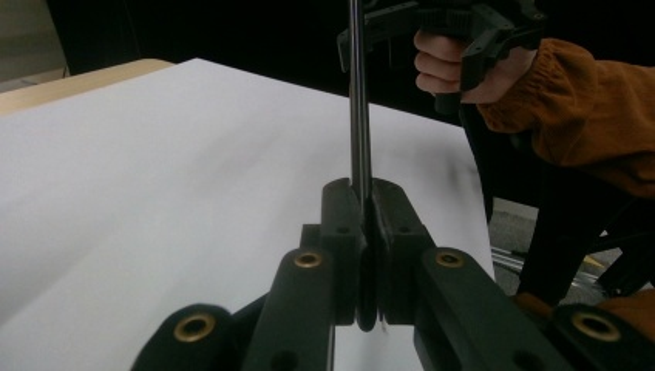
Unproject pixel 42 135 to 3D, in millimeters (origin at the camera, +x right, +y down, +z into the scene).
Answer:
(-279, -49, 324)

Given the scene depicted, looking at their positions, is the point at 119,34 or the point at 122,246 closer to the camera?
the point at 122,246

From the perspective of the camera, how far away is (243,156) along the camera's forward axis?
1.167 feet

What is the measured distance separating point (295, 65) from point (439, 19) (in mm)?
858

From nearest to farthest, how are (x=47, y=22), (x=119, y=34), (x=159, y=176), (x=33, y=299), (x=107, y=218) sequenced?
(x=33, y=299)
(x=107, y=218)
(x=159, y=176)
(x=119, y=34)
(x=47, y=22)

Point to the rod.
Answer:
(357, 108)

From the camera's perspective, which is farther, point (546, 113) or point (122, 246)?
point (546, 113)

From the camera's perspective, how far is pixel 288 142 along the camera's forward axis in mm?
399

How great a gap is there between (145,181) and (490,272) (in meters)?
0.303

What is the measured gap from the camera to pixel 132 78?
0.521 m

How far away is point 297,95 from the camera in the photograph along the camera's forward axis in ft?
1.754

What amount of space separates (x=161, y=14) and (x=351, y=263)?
139.5 cm

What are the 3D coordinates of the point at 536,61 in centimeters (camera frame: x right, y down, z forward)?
(18.8, -11.2, 30.0)

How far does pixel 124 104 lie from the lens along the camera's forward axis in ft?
1.337

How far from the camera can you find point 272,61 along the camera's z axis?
1078 millimetres

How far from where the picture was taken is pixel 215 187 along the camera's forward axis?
0.998 feet

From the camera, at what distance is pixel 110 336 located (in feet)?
0.590

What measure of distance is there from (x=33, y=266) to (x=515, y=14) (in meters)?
0.346
